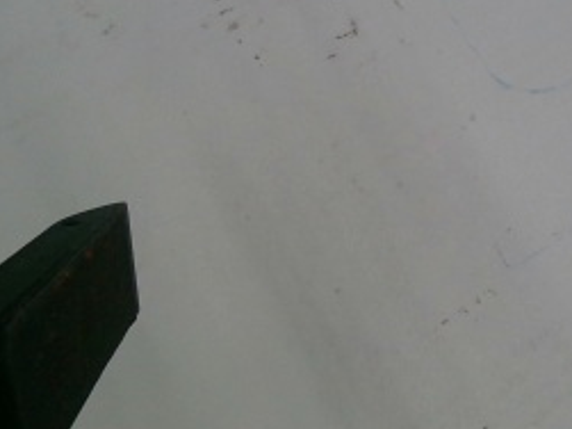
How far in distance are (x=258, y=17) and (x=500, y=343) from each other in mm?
218

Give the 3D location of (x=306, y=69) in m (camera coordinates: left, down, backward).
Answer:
(-0.012, -0.080, -0.271)

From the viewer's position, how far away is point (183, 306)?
25.0cm

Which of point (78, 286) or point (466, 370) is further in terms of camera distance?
point (466, 370)

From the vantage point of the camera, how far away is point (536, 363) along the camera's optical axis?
0.25m

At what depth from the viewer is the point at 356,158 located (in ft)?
0.86

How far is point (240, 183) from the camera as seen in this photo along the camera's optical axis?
10.24 inches

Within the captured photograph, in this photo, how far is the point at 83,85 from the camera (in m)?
0.27

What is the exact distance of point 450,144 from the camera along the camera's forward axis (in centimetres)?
26.6

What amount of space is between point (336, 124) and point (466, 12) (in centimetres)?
10.5

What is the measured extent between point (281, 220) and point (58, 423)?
0.625 ft

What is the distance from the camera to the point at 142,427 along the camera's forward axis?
0.24 metres

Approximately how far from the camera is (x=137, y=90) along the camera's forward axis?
267 millimetres

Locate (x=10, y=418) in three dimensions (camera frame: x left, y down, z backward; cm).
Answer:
(3.3, 2.4, -6.2)

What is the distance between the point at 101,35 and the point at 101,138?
0.192ft

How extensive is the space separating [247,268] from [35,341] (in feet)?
0.62

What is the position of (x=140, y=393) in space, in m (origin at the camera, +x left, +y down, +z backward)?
(0.069, 0.085, -0.244)

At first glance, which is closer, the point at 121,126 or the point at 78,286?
the point at 78,286

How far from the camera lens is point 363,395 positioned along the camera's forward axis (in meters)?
0.24

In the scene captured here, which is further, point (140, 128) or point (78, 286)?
point (140, 128)

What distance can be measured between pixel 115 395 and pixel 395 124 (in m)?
0.20
